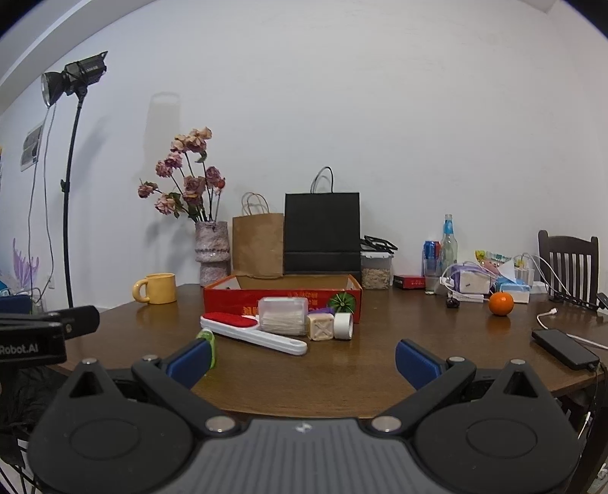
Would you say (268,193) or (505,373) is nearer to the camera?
(505,373)

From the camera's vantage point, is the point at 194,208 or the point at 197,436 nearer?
the point at 197,436

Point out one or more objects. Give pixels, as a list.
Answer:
- red box [281,291]

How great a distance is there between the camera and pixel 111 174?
1118mm

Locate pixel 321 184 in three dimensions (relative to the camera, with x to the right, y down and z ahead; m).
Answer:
(0.061, -0.327, 1.003)

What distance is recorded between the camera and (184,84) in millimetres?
1019

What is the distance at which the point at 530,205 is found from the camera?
0.885 metres

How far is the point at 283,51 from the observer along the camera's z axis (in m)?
0.948

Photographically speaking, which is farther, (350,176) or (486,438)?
(350,176)

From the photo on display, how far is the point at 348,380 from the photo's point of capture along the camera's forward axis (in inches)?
13.10

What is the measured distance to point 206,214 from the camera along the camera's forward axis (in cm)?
100.5

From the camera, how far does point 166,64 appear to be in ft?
3.329

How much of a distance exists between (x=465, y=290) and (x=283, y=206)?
0.692m

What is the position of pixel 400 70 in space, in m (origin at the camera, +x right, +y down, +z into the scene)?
(0.395, -0.845, 0.899)

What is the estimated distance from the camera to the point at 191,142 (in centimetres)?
72.6

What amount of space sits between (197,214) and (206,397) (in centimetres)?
80.9

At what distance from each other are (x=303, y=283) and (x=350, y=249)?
22.4 centimetres

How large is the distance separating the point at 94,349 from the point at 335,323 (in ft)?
1.416
